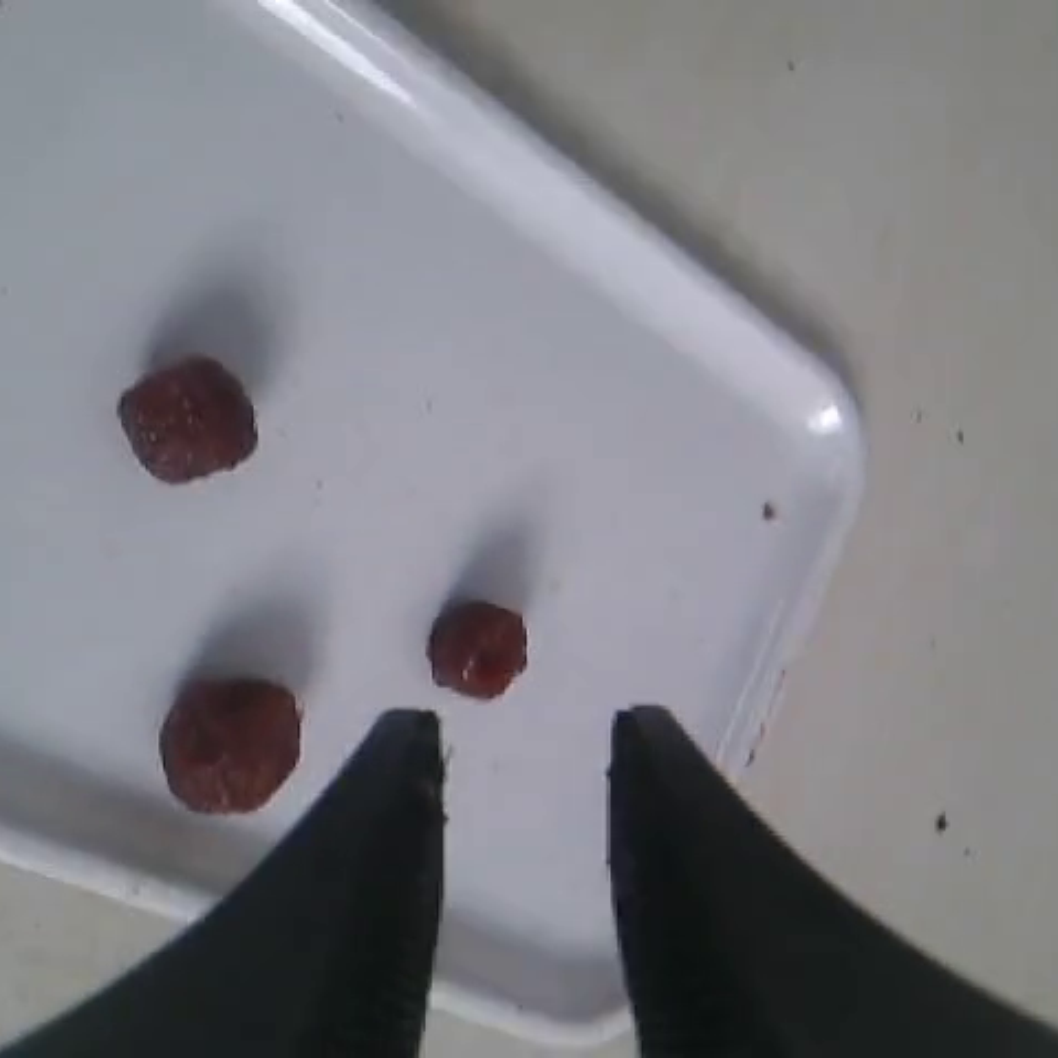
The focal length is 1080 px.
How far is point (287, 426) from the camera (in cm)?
25.0
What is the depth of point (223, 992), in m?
0.067
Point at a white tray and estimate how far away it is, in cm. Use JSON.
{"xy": [519, 408], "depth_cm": 27.8}
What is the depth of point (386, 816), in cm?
9.1
